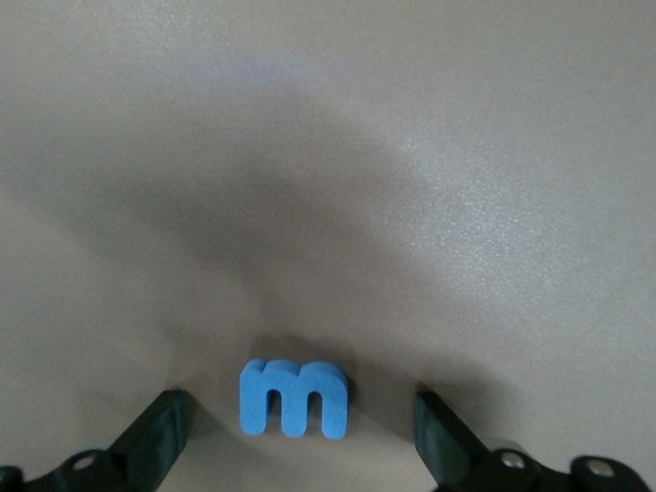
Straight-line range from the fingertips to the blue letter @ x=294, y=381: 3.8 centimeters.
